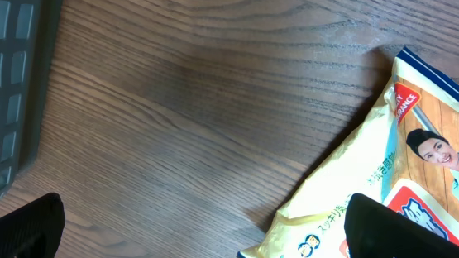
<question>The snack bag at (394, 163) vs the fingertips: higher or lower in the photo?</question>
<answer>higher</answer>
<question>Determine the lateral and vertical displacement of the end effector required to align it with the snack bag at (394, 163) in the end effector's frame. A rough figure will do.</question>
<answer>right: 0.14 m, down: 0.04 m</answer>
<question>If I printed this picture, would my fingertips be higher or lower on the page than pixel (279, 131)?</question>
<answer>lower</answer>
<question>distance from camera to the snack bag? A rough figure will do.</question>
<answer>0.18 m</answer>
